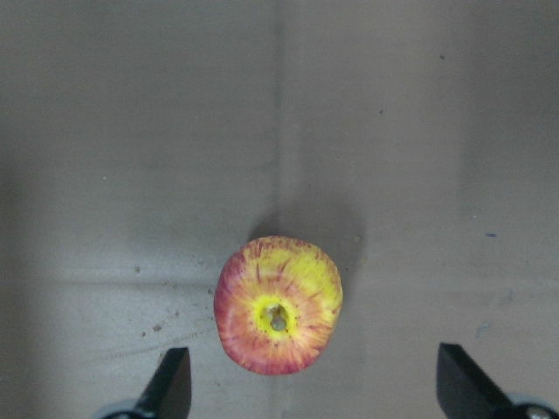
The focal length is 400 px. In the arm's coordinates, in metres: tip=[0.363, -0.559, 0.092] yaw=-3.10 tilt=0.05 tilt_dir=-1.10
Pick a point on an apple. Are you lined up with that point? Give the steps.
Apple: at (278, 291)
Where the gripper would land: (308, 330)
Offset right in the picture ~ -0.014 m
Offset up in the picture ~ 0.019 m
Picture right, in the arm's axes = (cos(yaw), sin(yaw)) = (cos(-3.10), sin(-3.10)) = (-0.999, -0.042)
Picture up, in the arm's axes = (-sin(yaw), cos(yaw)) = (0.042, -0.999)
Move = offset right * picture right + offset up * picture up = -0.014 * (-0.999, -0.042) + 0.019 * (0.042, -0.999) = (0.015, -0.018) m
Target = tip + move = (0.363, -0.559) + (0.015, -0.018) = (0.378, -0.577) m
Distance to move = sqrt(0.015**2 + (-0.018)**2) = 0.023 m
Lined up (within 0.02 m)? 0.023 >= 0.02, so no
